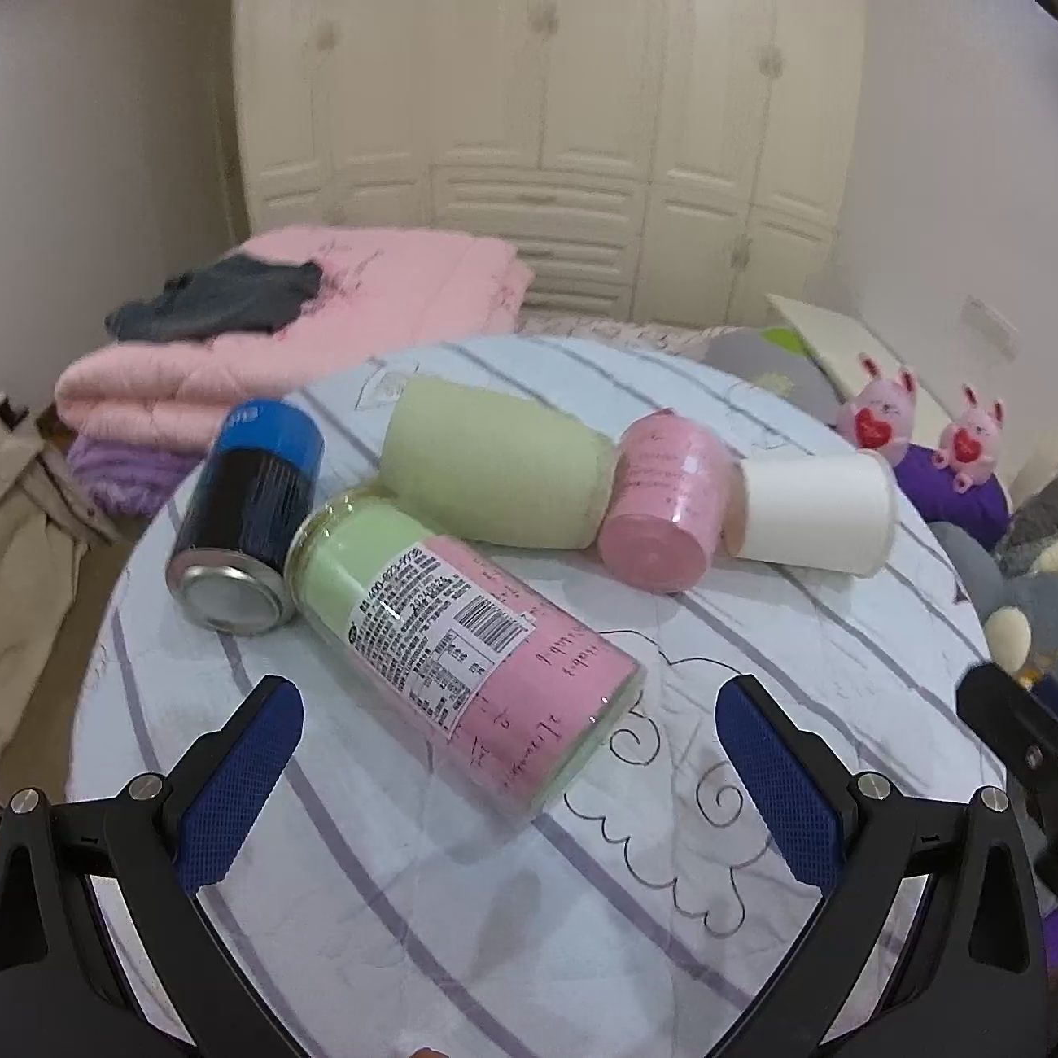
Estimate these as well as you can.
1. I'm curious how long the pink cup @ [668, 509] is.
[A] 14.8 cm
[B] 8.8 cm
[B]
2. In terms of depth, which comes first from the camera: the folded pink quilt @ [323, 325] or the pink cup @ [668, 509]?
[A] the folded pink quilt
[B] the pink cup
[B]
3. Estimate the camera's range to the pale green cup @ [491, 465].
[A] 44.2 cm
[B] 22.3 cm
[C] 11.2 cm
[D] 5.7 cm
[B]
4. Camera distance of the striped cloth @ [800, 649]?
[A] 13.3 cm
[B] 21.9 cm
[B]
